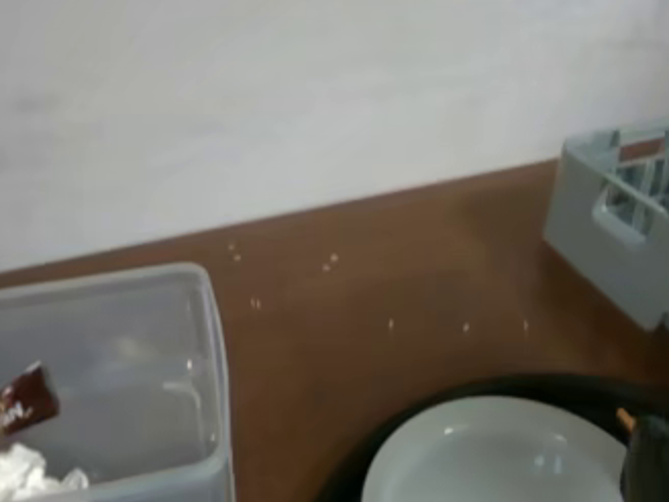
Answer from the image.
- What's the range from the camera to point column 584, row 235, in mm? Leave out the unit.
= 627
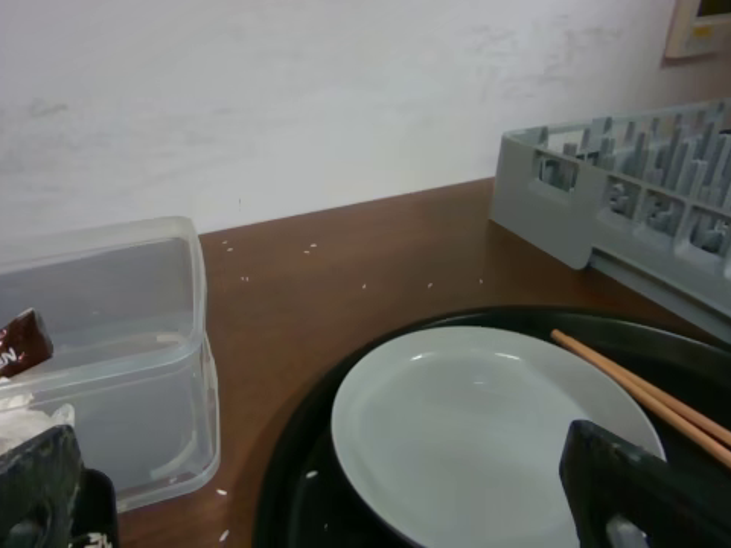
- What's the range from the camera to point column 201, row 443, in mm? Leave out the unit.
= 284
